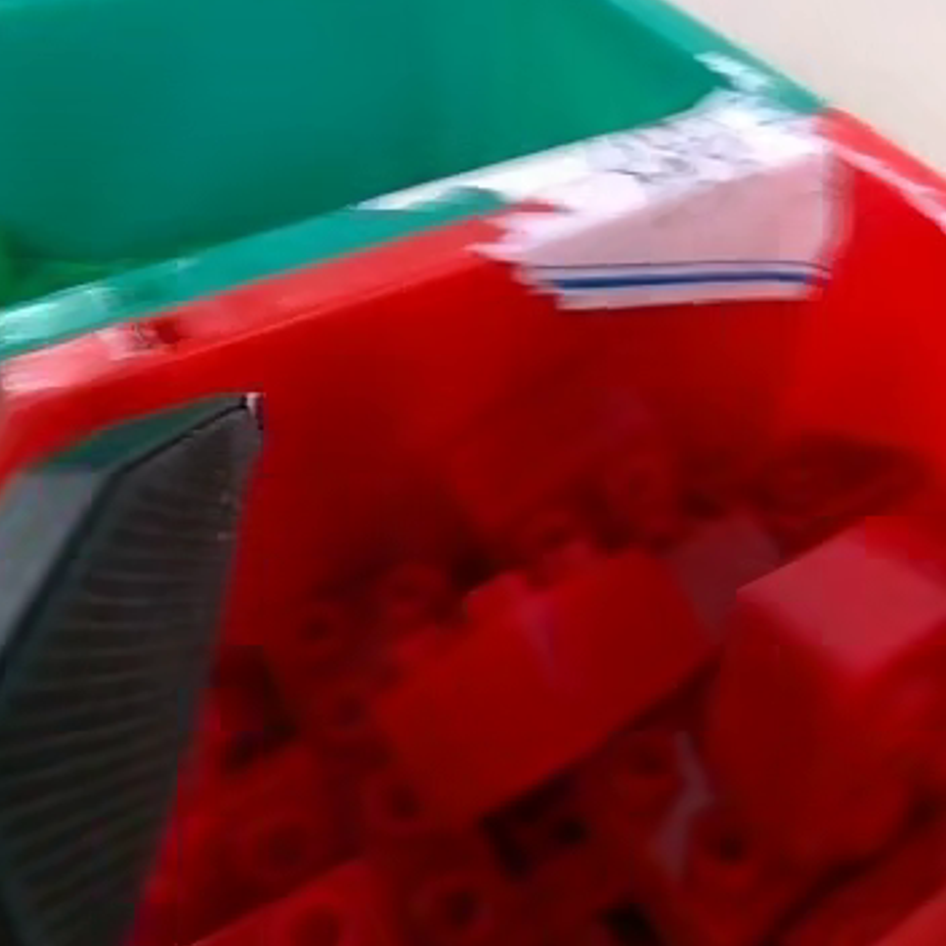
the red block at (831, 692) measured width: 3.0 cm
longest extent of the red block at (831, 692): 4.7 cm
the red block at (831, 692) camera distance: 13.9 cm
